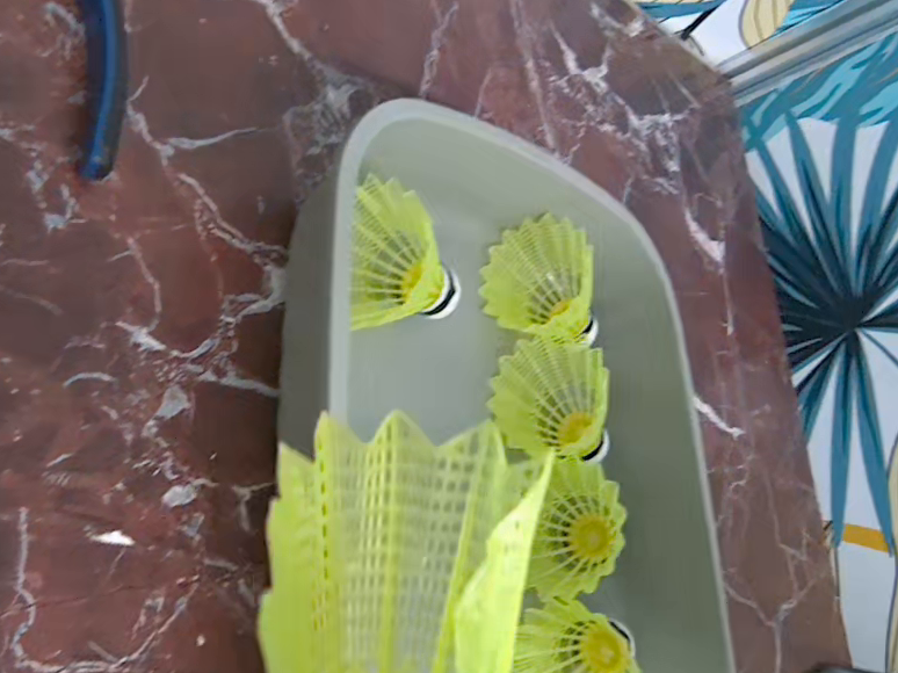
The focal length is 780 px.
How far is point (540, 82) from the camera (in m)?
0.539
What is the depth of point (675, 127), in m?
0.680
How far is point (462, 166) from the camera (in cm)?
38.4
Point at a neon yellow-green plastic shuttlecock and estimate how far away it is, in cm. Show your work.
Position in the image: (542, 255)
Endpoints: (535, 335), (539, 216)
Apparent size = √((539 − 535)² + (335 − 216)²) = 119 px
Physical size ≈ 6.2 cm
Distance from the camera = focal length × physical size ÷ apparent size = 780 × 6.2 ÷ 119 = 40.6 cm
